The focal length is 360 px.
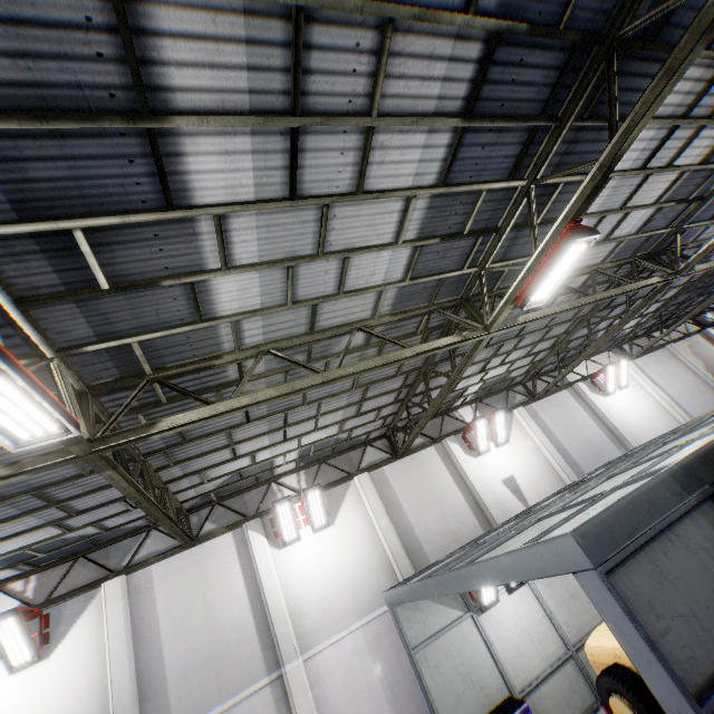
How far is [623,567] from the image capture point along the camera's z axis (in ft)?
11.0

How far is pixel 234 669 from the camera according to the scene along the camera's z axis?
952 centimetres

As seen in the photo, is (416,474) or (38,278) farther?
(416,474)

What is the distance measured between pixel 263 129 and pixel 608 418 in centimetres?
1873

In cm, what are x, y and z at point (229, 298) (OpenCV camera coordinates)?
(-195, -90, 546)

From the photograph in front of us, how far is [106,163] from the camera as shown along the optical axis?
137 inches

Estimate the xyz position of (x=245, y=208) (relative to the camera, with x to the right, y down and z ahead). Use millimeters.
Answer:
(-1355, -1819, 4359)

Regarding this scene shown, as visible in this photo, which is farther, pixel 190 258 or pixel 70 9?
pixel 190 258

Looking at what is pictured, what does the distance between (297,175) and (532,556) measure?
5205 millimetres

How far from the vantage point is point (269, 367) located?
24.1 ft

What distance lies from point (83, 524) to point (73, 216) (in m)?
9.08

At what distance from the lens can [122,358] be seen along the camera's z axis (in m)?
5.48

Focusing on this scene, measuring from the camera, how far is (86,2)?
2654mm

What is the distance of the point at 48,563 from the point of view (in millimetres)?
10164

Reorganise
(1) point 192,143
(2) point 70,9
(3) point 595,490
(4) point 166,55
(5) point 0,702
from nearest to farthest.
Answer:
(2) point 70,9 → (4) point 166,55 → (1) point 192,143 → (3) point 595,490 → (5) point 0,702

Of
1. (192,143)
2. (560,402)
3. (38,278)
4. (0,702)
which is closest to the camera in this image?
(192,143)

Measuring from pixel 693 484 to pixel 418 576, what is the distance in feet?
22.9

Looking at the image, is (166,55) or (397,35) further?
(397,35)

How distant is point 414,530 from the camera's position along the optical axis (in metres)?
12.4

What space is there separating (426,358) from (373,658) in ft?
28.5

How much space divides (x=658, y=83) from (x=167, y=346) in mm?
7496

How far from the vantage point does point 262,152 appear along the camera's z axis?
13.2ft

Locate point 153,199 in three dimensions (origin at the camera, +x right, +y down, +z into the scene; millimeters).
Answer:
(-2227, -1726, 3904)
